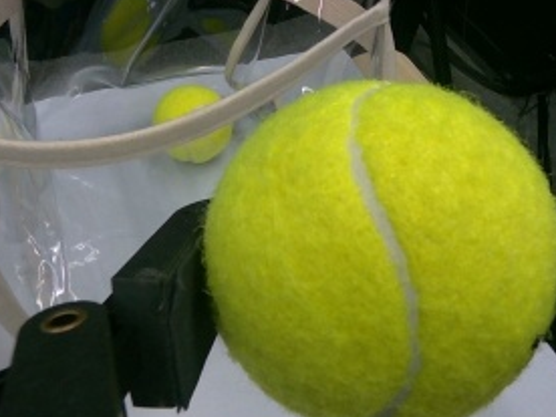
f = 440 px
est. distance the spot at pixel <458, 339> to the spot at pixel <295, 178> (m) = 0.034
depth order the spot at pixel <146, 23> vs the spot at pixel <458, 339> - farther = spot at pixel <146, 23>
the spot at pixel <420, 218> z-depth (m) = 0.060
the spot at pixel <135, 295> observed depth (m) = 0.071
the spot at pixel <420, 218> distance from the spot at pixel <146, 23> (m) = 0.314
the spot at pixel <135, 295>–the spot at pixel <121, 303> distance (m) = 0.003
